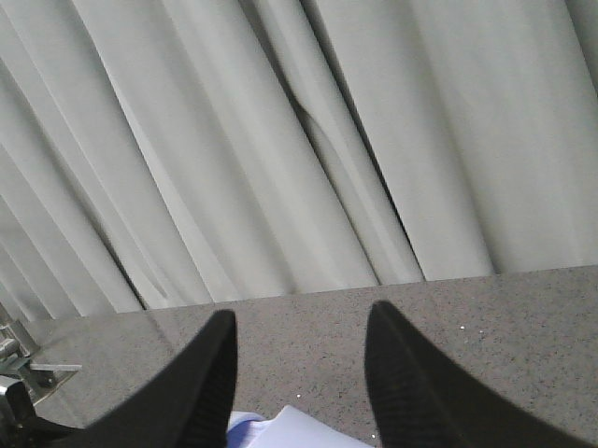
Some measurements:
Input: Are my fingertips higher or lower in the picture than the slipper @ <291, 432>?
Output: higher
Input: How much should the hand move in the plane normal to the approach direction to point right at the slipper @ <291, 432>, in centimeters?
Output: left: 0.6, then down: 12.9
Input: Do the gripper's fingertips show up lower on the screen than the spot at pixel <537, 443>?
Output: no
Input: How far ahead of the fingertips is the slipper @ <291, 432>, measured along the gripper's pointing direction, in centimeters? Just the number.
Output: 9.5
